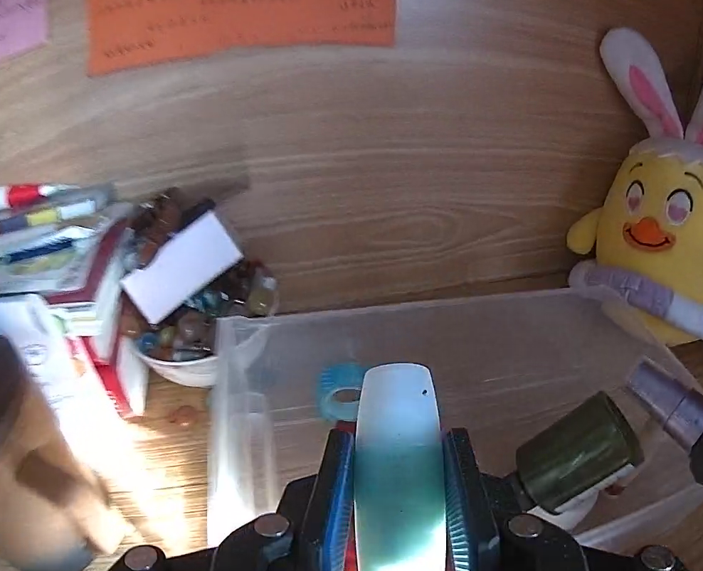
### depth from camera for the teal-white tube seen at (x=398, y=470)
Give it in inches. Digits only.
4.1

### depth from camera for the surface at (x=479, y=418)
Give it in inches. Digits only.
10.6

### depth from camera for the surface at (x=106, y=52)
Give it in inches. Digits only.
8.9

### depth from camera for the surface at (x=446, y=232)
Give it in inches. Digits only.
14.5

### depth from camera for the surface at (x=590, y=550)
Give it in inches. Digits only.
2.5

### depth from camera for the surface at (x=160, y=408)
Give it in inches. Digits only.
10.9

